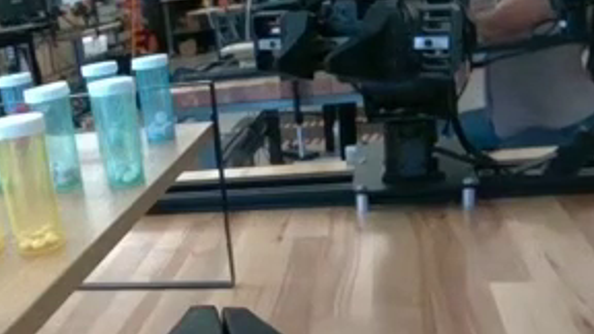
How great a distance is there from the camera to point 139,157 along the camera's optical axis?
39.3 cm

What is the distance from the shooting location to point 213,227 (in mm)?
721

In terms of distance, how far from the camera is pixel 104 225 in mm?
318

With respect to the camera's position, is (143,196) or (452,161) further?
(452,161)

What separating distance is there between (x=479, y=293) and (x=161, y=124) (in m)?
0.271

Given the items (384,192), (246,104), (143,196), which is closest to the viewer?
(143,196)

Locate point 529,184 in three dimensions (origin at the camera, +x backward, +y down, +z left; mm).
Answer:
(-738, 20, -231)

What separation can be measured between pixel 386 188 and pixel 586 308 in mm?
268

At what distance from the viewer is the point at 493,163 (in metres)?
0.754

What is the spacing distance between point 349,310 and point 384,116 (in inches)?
10.77

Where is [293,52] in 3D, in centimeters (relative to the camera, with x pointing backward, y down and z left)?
(-63.1, -10.4, 0.6)

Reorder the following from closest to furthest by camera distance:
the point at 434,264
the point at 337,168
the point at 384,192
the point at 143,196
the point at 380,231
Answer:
the point at 143,196
the point at 434,264
the point at 380,231
the point at 384,192
the point at 337,168

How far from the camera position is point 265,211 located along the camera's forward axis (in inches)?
30.02

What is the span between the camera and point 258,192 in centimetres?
78.2

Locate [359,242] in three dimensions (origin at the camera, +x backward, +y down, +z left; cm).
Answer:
(-65.1, 7.2, -5.7)

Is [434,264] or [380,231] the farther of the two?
[380,231]

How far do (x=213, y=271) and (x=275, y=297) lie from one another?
0.085 meters

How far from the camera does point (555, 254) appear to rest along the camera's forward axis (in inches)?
23.39

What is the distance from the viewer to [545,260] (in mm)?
582

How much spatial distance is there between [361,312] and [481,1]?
10.88 inches

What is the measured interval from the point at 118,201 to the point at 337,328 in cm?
21.1

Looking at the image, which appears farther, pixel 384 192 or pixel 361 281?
pixel 384 192

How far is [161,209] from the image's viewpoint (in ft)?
2.592
